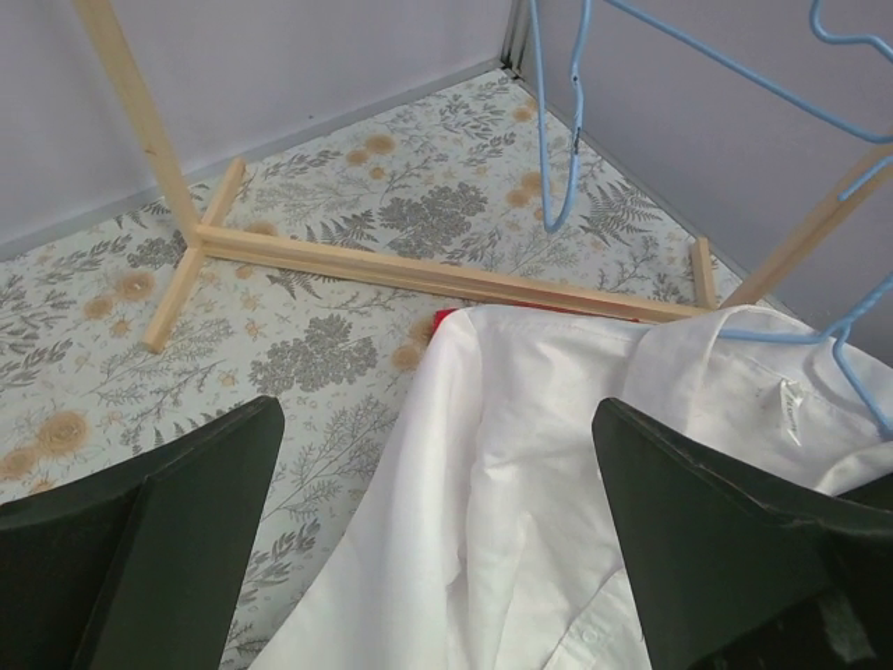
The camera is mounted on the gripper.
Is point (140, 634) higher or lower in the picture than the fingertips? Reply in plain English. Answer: Point (140, 634) is lower in the picture.
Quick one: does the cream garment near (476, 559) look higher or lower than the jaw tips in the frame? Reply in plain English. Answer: The cream garment near (476, 559) is lower in the frame.
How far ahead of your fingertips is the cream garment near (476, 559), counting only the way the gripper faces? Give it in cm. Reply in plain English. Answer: 4.3 cm.
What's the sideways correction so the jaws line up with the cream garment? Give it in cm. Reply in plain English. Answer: 2.2 cm to the right, approximately.
